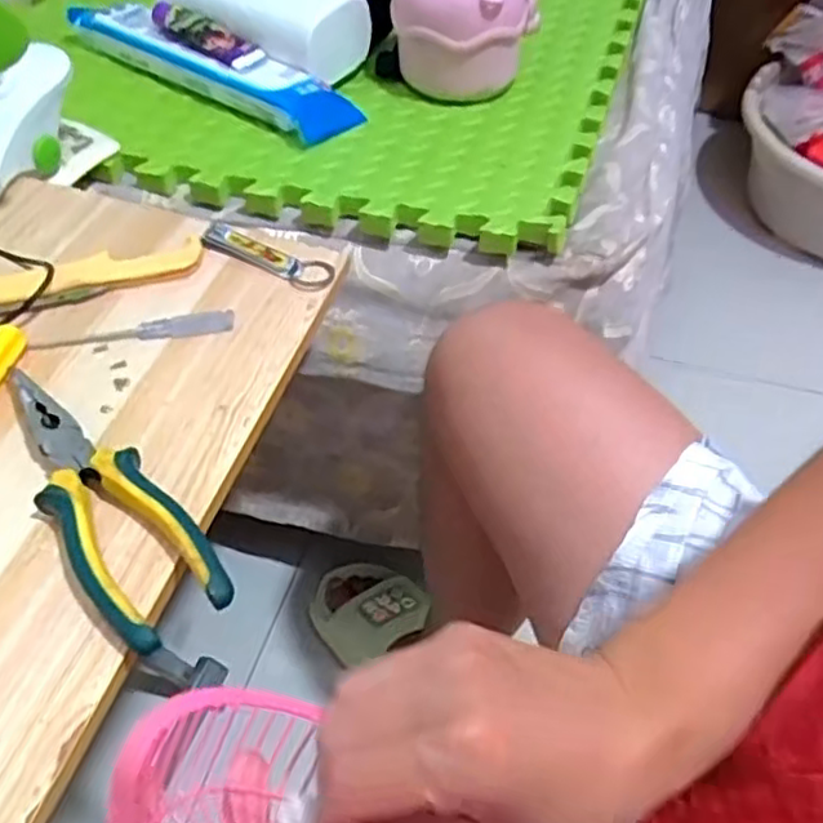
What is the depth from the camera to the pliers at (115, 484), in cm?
39.9
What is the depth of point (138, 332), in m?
0.475
